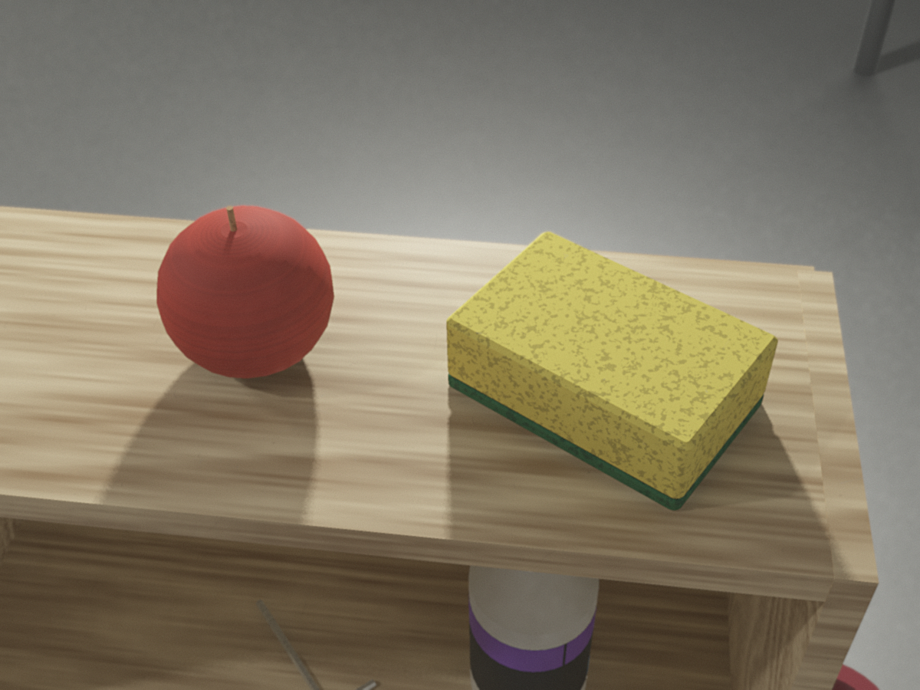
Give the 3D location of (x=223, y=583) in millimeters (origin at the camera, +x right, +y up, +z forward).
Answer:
(-131, -132, 628)

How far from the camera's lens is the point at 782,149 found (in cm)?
128.4

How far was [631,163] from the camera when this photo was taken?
4.161 ft

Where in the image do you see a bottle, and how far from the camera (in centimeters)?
(530,629), 50.1 centimeters

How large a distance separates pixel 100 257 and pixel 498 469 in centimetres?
21.4

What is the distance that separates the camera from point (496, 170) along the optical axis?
1.263 metres

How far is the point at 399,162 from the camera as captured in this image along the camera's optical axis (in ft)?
4.183

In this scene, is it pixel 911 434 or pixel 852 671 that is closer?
pixel 852 671

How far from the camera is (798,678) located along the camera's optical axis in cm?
43.1

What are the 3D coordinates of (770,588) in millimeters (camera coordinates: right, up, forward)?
(107, -84, 393)

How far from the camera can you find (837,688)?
2.636ft

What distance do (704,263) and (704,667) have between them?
0.731ft

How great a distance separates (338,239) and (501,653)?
20.3 cm

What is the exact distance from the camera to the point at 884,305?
110.0 cm

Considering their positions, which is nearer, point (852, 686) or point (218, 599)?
point (218, 599)

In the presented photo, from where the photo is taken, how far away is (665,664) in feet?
1.934

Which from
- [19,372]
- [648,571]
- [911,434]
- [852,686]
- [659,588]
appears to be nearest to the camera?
[648,571]

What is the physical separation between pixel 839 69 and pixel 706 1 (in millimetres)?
222
